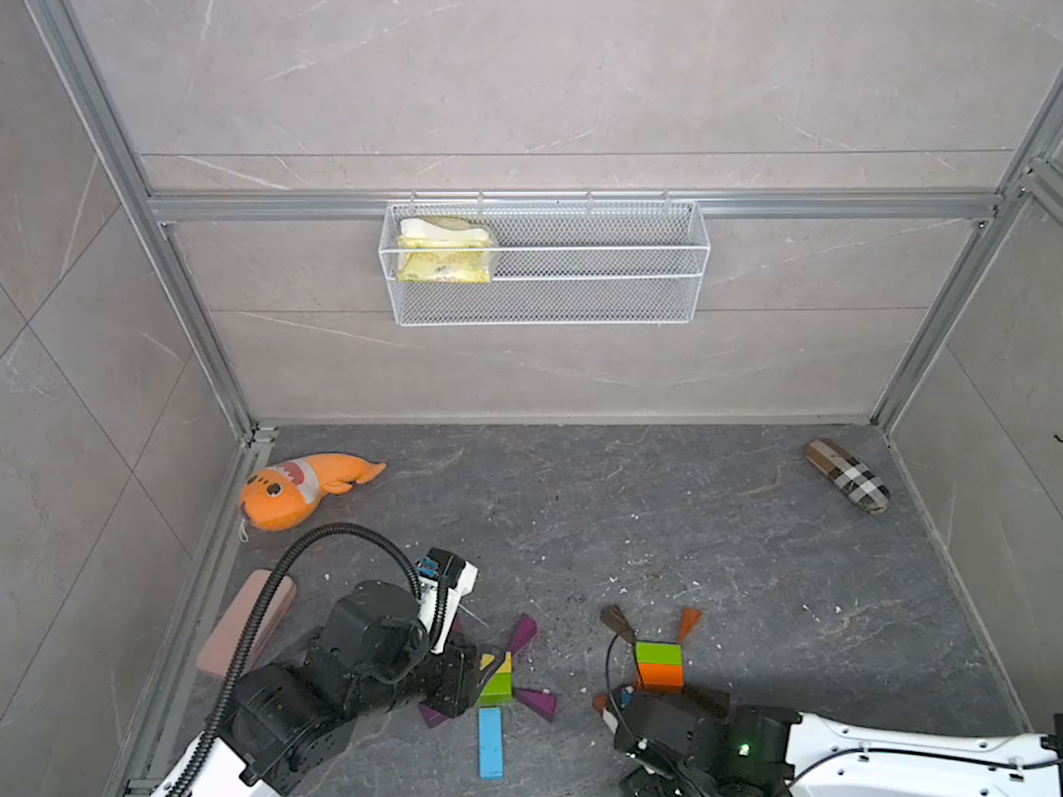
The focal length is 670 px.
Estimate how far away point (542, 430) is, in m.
1.226
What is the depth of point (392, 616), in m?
0.526
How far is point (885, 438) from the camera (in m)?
1.273
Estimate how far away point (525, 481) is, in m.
1.150
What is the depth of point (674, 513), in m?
1.105
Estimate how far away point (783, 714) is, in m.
0.572
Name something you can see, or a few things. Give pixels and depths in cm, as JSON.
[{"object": "orange brown wedge block", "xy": [691, 617], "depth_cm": 95.2}, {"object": "plaid brown case", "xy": [852, 478], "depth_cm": 110.6}]
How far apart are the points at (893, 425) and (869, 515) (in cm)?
25.6
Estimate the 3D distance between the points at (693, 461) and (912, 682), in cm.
46.8
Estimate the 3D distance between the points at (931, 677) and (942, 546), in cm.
29.2
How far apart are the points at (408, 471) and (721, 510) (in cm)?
53.5
